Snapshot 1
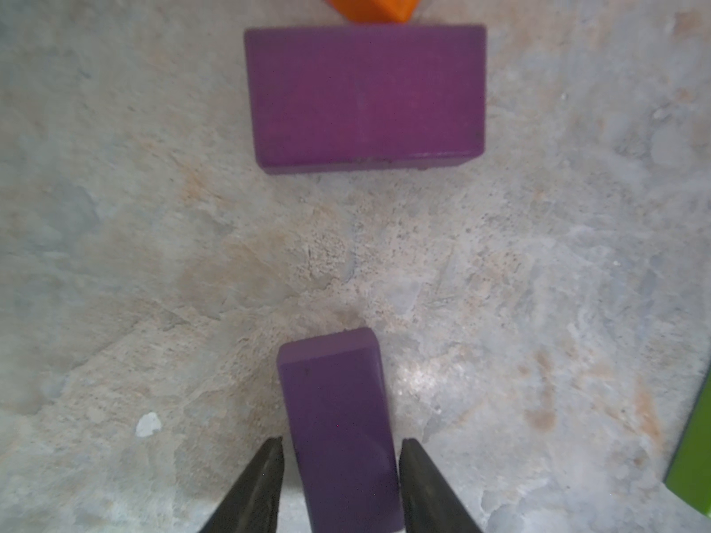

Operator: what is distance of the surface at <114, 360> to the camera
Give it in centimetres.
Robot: 8.6
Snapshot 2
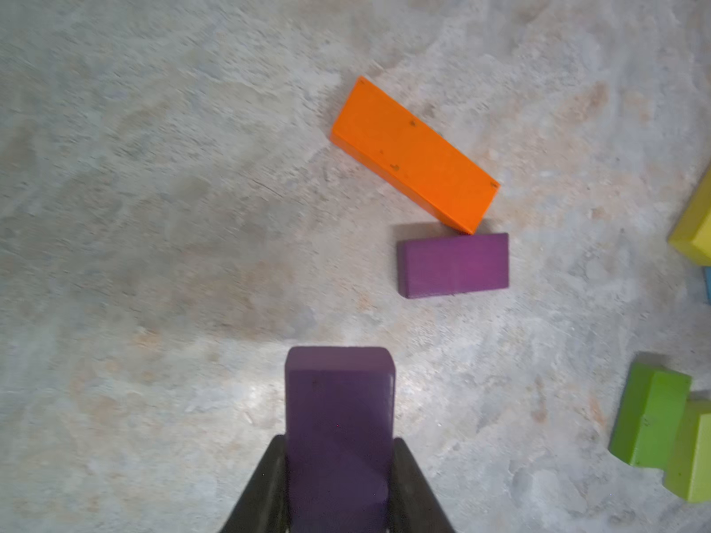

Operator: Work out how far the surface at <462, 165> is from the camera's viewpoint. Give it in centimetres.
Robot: 15.5
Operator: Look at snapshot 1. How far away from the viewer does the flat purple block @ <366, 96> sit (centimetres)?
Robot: 7.5
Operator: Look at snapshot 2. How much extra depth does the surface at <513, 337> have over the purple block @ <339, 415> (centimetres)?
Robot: 10.8
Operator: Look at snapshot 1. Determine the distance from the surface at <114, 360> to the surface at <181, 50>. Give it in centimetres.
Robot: 8.5
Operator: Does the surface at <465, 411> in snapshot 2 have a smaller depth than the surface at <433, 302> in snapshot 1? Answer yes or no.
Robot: No
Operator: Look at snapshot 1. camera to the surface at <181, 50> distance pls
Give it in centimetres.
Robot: 7.9
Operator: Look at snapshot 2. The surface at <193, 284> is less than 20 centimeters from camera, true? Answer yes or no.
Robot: Yes
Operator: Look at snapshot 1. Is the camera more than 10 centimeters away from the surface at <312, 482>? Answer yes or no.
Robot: No
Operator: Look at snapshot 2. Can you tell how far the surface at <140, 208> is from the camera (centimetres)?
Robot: 14.1
